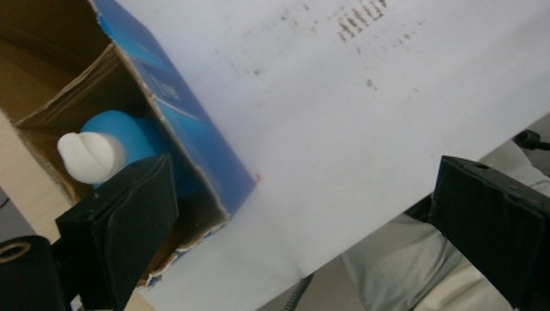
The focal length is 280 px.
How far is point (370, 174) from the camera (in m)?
0.364
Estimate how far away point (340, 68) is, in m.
0.357
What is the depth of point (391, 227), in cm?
50.1
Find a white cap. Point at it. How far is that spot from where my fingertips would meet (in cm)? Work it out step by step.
Where the fingertips would meet: at (299, 174), depth ≈ 11.4 cm
White cap: at (90, 150), depth ≈ 17.0 cm
Forward = object depth − fingertip depth = 17.0 − 11.4 = 5.6 cm
Right of the fingertips ≈ -12.2 cm
Down from the fingertips ≈ -1.0 cm
Straight-line distance = √(forward² + right² + down²) = √(5.6² + (-12.2)² + (-1.0)²) = 13.5 cm
